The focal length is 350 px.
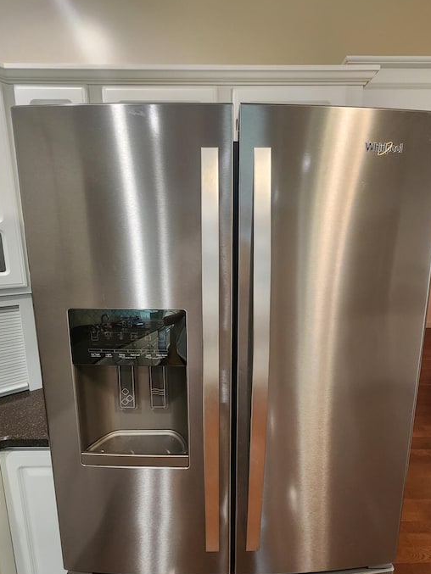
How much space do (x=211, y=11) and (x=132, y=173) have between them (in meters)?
1.17

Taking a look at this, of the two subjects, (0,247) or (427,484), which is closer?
(0,247)

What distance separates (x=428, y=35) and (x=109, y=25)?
4.51ft

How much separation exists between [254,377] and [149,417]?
0.38 meters

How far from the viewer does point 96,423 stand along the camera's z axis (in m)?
0.99

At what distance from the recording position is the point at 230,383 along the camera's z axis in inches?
34.5

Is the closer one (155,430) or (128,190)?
(128,190)

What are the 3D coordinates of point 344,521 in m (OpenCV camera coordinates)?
(0.38, 0.68, 0.96)

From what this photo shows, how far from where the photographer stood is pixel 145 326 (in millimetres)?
884

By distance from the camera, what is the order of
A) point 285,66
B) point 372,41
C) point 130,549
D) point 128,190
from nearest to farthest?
point 128,190 → point 130,549 → point 285,66 → point 372,41

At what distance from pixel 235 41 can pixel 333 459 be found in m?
1.67

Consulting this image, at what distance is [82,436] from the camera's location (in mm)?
944

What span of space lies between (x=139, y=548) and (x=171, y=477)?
260 millimetres

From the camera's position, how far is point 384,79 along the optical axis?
5.00 ft

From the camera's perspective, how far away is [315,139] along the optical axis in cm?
80

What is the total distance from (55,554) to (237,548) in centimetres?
77

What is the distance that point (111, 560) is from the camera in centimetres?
98

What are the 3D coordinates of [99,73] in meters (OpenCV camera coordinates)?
(-0.42, -0.77, 1.34)

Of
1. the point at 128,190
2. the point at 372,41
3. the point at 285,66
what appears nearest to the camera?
the point at 128,190

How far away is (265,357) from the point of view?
0.84 m

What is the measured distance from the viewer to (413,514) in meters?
2.00

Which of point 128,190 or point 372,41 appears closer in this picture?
point 128,190

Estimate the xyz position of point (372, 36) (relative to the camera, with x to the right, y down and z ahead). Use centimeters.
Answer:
(69, -108, 159)
